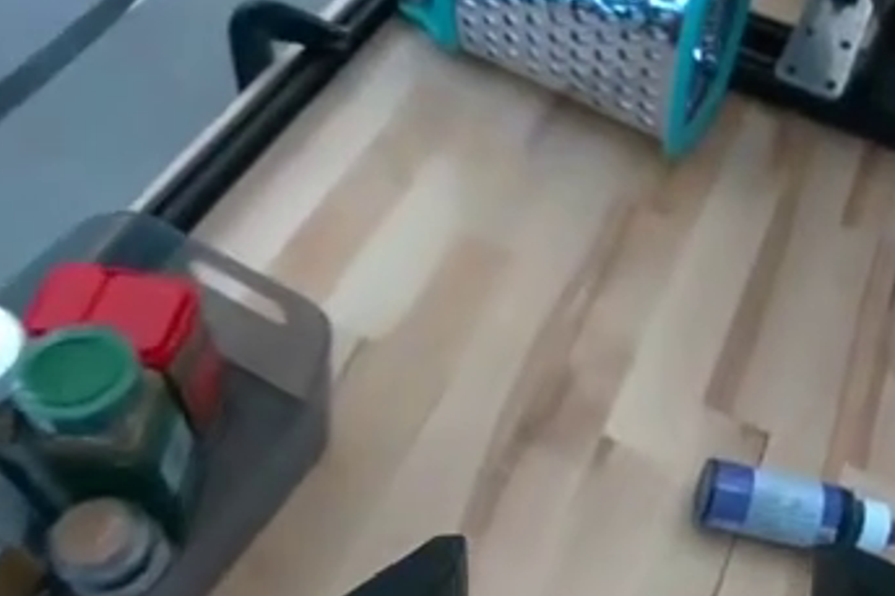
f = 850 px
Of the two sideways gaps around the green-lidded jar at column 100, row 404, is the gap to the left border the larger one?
no

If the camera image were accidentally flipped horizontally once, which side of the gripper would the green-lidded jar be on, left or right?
right

